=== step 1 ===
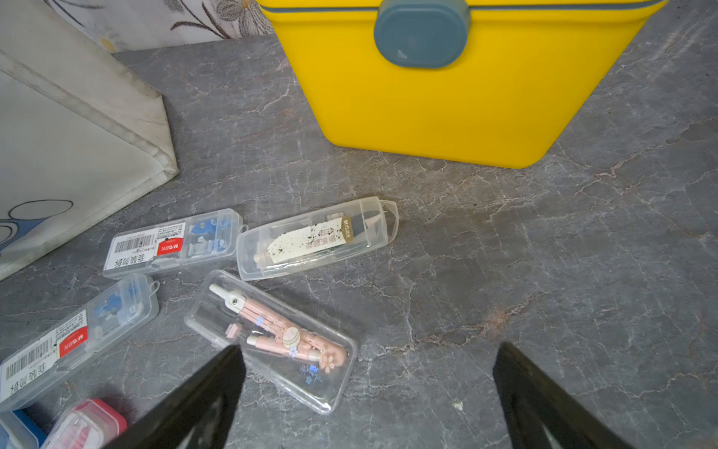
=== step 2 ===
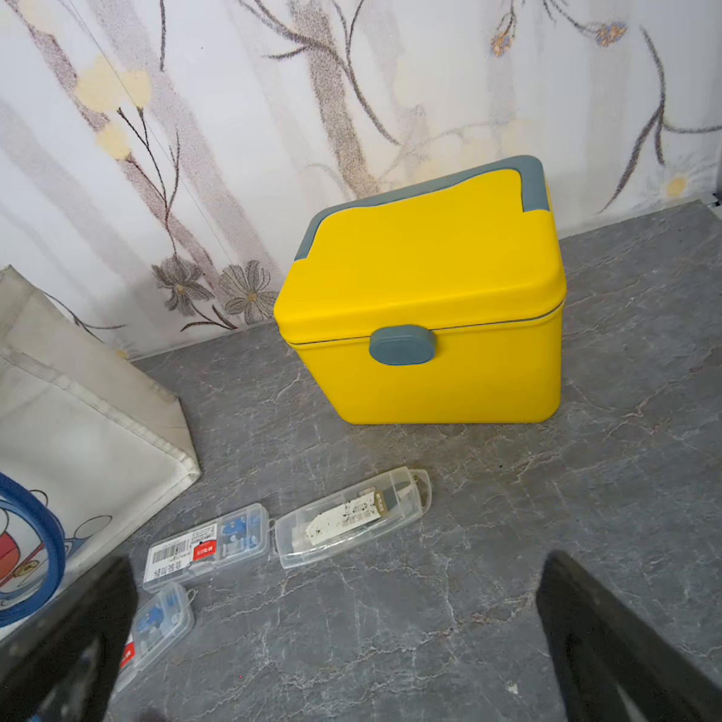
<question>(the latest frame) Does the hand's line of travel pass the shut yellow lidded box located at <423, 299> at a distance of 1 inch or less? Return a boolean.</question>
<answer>False</answer>
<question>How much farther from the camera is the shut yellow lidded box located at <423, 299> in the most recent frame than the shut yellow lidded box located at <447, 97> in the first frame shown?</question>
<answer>4.1 inches.</answer>
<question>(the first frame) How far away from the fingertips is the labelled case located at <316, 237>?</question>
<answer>4.8 inches.</answer>
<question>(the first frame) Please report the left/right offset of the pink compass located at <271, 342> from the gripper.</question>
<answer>Left: 2.8 inches.</answer>
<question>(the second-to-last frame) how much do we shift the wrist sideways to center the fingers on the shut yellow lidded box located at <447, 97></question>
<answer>Right: 2.1 inches.</answer>
